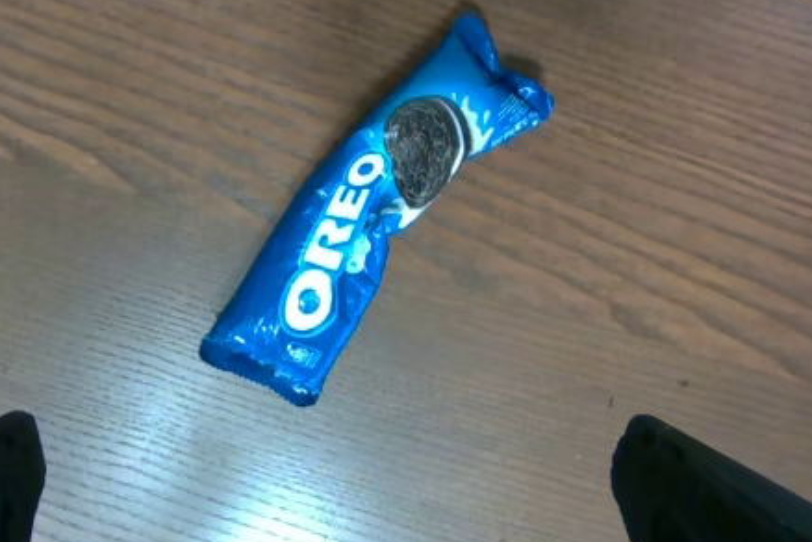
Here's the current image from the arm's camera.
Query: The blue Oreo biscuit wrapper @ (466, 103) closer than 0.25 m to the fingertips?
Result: yes
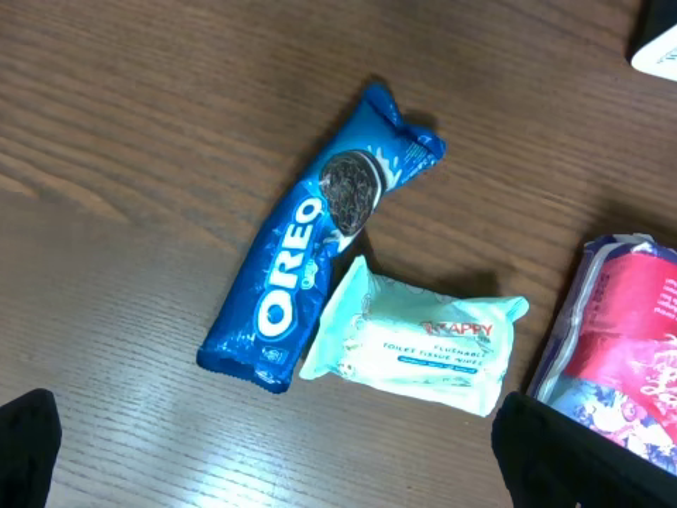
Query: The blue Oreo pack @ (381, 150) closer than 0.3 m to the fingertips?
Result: yes
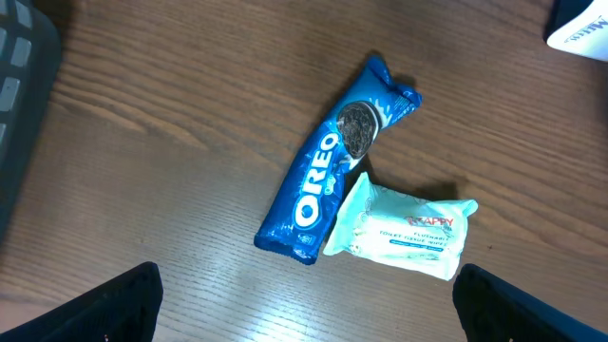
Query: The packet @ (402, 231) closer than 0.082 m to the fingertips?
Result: no
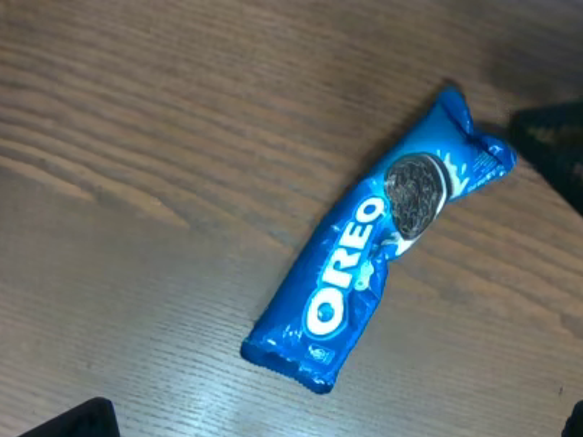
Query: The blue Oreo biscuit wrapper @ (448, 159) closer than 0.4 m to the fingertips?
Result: yes
